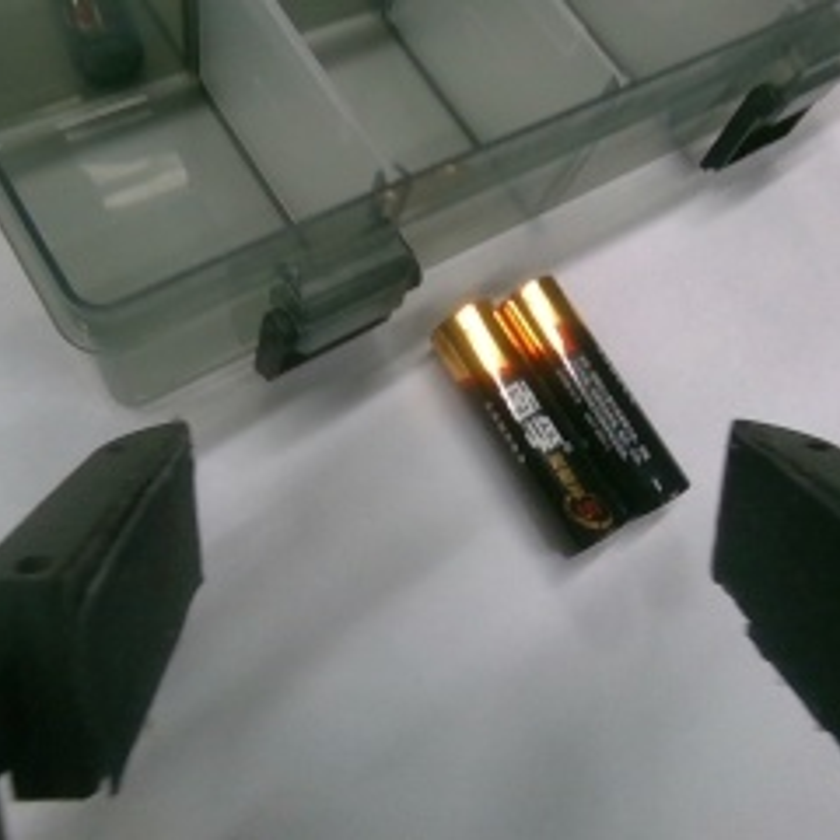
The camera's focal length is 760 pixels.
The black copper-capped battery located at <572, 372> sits 15 cm from the camera.
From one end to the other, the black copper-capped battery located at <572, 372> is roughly 5 cm.
